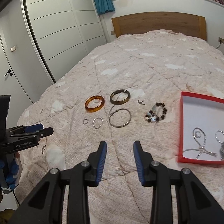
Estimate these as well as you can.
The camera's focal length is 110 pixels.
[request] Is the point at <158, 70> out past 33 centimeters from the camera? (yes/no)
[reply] yes
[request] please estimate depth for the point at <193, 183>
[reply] Maybe 4.5 centimeters.
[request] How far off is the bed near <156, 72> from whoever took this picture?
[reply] Approximately 45.0 centimeters.
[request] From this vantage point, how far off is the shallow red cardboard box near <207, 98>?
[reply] 22.7 centimeters.
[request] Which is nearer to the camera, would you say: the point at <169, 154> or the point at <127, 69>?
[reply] I'd say the point at <169, 154>.
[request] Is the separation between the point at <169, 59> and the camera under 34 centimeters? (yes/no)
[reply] no
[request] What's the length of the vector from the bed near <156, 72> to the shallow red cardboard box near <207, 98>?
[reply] About 28.0 centimeters apart.
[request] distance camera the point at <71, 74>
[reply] 75.3 centimeters or so.
